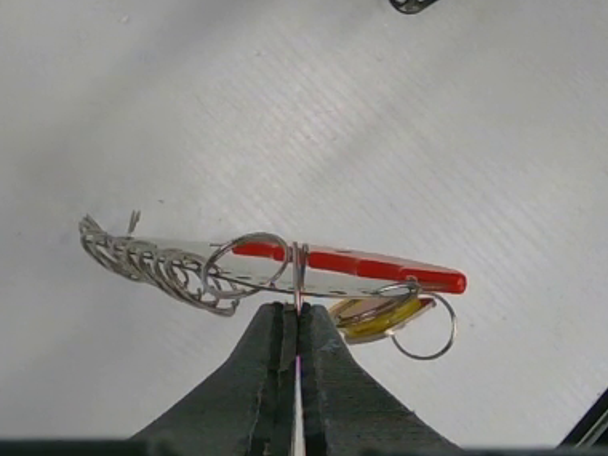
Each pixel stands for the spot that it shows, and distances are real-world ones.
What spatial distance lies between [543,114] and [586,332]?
0.12 metres

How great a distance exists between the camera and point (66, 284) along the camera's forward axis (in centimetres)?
31.5

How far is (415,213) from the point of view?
1.137ft

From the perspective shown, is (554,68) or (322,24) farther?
(554,68)

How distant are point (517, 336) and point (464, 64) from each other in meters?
0.14

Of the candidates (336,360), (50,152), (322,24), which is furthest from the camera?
(322,24)

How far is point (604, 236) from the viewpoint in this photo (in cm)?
36.8

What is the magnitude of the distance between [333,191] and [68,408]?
0.523 feet

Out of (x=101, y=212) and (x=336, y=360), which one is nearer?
(x=336, y=360)

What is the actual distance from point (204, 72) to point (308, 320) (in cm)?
21.9

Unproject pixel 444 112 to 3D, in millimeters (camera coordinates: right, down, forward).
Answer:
(70, -57, 348)

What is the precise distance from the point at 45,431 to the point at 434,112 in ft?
0.78

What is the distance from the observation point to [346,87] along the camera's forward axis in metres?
0.34

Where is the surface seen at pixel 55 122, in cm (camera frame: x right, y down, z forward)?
(-11.1, -4.7, 31.2)

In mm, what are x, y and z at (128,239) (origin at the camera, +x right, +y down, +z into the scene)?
(-80, 5, 317)

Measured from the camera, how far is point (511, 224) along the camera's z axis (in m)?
0.36

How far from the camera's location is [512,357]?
14.14 inches

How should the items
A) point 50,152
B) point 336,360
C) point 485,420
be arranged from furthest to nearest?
point 485,420 > point 50,152 > point 336,360

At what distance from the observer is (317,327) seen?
0.12 m

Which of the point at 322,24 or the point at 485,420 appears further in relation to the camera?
the point at 485,420

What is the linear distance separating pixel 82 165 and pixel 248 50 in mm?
93

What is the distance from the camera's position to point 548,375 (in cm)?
36.3

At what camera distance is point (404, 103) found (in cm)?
34.4
